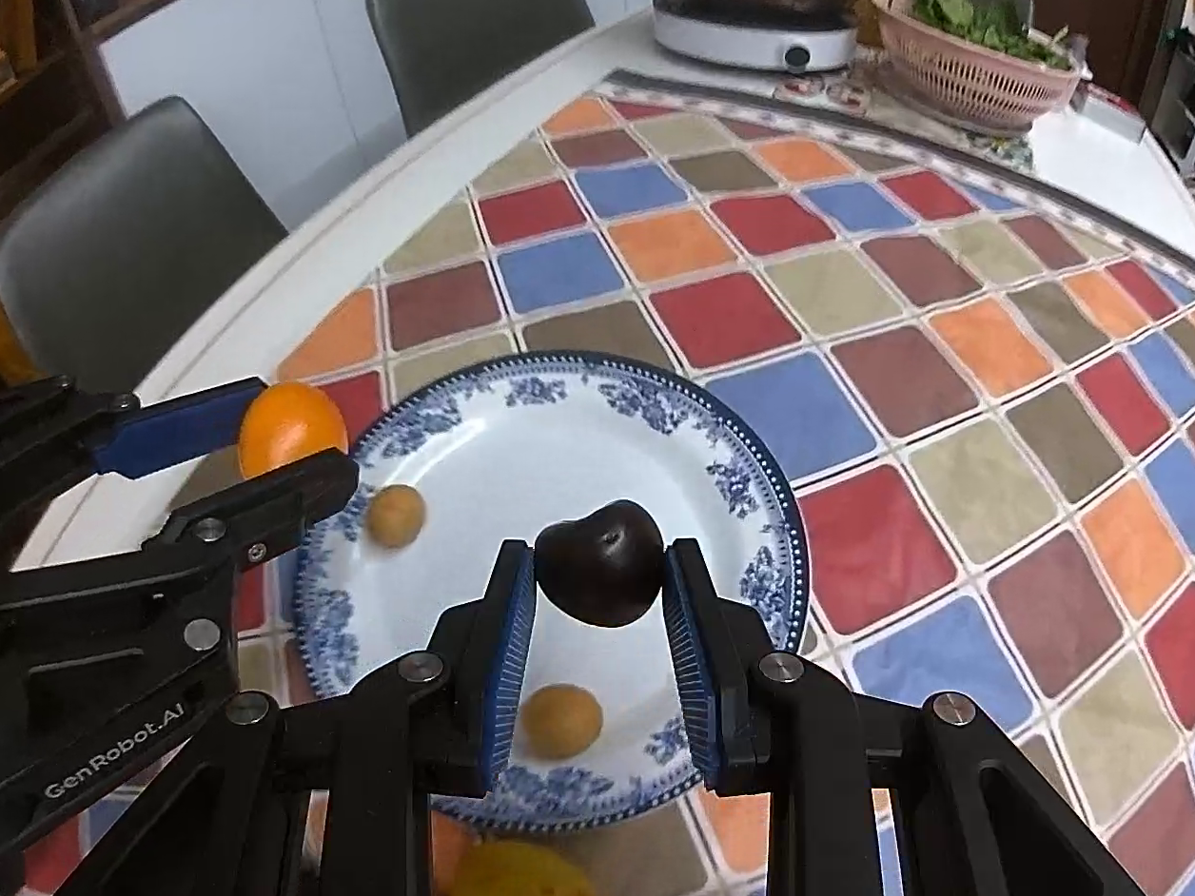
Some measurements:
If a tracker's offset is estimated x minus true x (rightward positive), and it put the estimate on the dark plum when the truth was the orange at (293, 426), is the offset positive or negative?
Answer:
positive
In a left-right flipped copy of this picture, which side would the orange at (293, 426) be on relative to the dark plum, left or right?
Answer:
right
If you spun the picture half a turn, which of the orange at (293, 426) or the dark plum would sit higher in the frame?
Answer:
the dark plum
